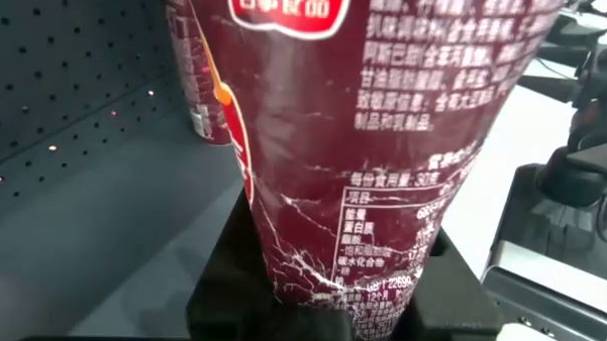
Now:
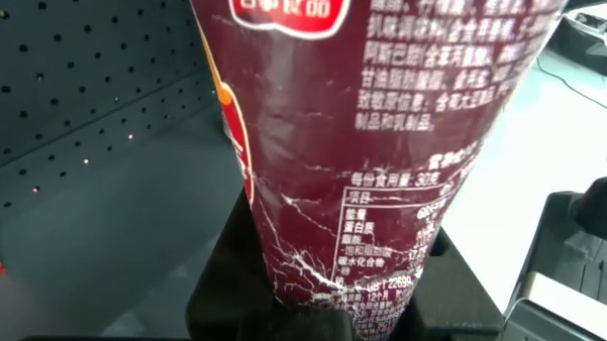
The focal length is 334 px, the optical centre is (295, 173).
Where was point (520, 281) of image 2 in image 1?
[491, 251]
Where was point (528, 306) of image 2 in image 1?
[499, 272]
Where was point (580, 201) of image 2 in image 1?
[543, 171]
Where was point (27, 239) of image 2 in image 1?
[12, 241]
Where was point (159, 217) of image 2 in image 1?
[139, 212]
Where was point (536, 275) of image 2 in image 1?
[506, 244]
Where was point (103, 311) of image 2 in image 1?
[88, 301]
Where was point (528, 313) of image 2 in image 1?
[499, 279]
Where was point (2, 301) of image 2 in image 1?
out of view
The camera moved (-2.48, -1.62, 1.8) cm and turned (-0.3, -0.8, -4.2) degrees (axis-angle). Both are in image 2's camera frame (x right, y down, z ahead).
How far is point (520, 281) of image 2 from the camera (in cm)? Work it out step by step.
Match in image 1: (491, 251)
Lens distortion: small
Corrected for the turn = (491, 251) rotated by (0.3, 0.8, 4.2) degrees = (491, 264)
Parallax in x = 491 - 520 = -29 px
Pixels from centre = 491 - 295 = 196 px
Depth = (focal length · move right - pixels from centre · move ahead) / parallax = (334 · (-2.48) - 196 · 1.8) / (-29) = (-828.32 - 352.8) / (-29) = -1181.12 / (-29) = 40.7 cm
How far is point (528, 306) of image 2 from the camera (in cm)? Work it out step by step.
Match in image 1: (499, 272)
Lens distortion: small
Corrected for the turn = (499, 272) rotated by (0.3, 0.8, 4.2) degrees = (497, 286)
Parallax in x = 497 - 528 = -31 px
Pixels from centre = 497 - 295 = 202 px
Depth = (focal length · move right - pixels from centre · move ahead) / parallax = (334 · (-2.48) - 202 · 1.8) / (-31) = (-828.32 - 363.6) / (-31) = -1191.92 / (-31) = 38.4 cm
